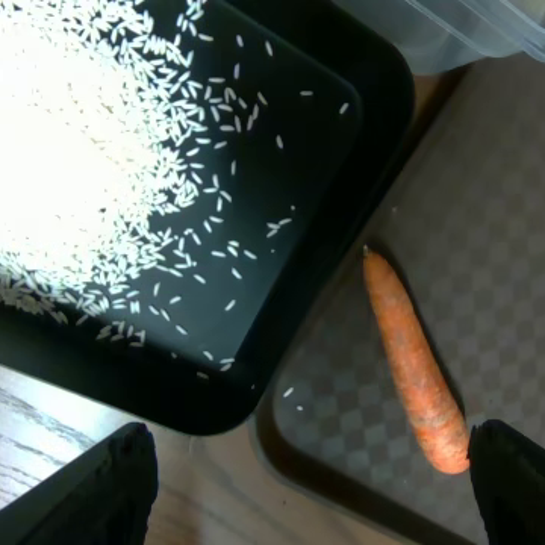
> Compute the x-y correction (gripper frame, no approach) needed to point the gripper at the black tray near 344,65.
It's 1.6 centimeters right and 5.8 centimeters up in the gripper's frame.
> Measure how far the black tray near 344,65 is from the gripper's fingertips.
It's 18.7 centimeters.
